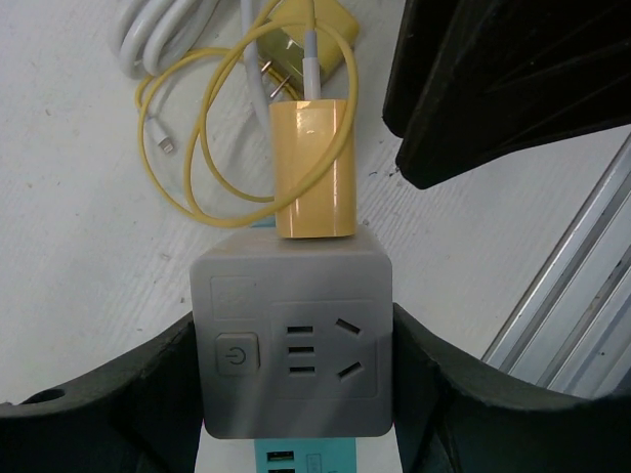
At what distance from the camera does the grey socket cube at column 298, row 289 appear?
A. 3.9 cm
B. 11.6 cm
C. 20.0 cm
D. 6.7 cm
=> B
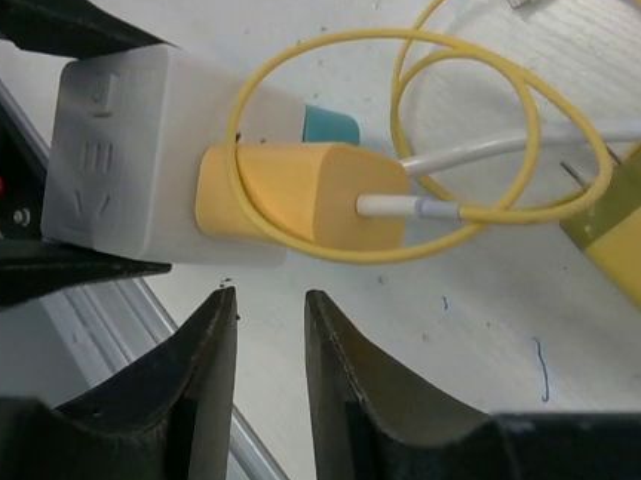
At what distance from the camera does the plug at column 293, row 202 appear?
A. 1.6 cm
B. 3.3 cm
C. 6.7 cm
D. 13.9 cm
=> D
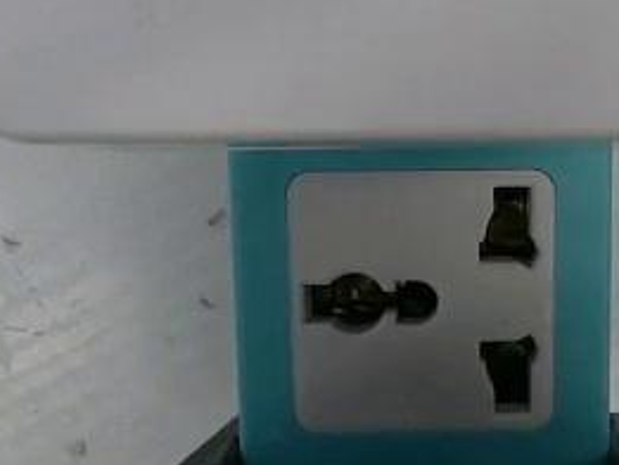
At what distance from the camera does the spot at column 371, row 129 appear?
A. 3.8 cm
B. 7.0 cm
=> B
